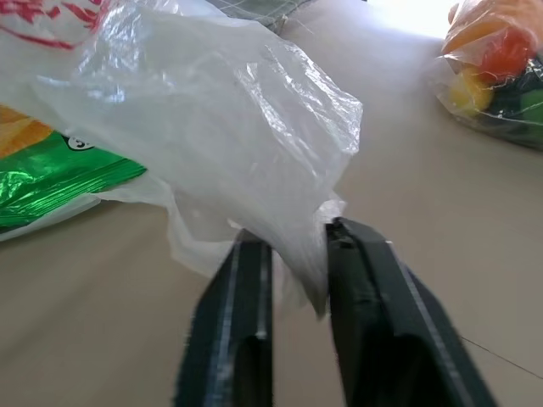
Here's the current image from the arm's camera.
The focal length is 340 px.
Query: From the camera, how far is the bag @ x=238, y=136 in inches?
Result: about 3.5 in
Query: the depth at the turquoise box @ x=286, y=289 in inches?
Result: no turquoise box in this image
Query: Depth of the spot at x=523, y=116 from the viewer in inches?
Result: about 8.9 in
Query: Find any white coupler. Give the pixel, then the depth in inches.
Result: not in this picture
